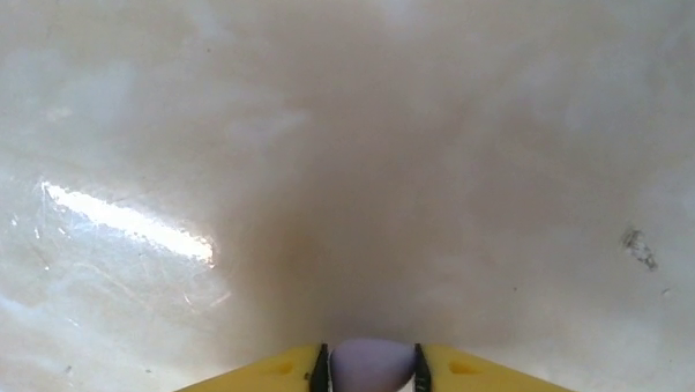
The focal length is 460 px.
The gap between the jaw tips and the lilac earbud @ (365, 372) is about 0.3cm.
